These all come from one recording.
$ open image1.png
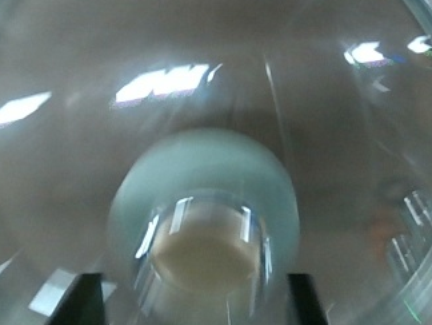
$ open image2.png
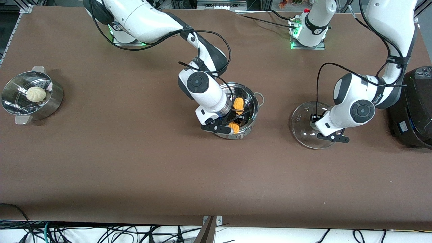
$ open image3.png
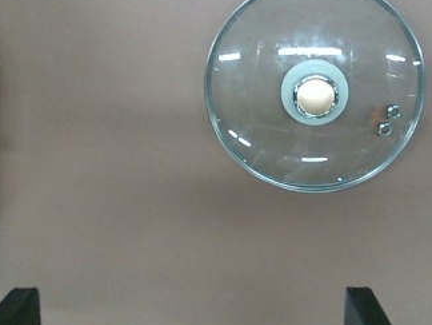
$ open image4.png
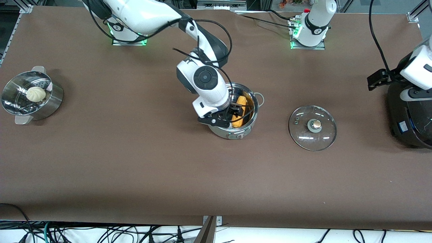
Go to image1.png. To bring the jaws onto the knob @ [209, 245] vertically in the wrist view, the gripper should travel 16 mm up.
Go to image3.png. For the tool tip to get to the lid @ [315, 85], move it 102 mm to the right, 48 mm up and 383 mm forward.
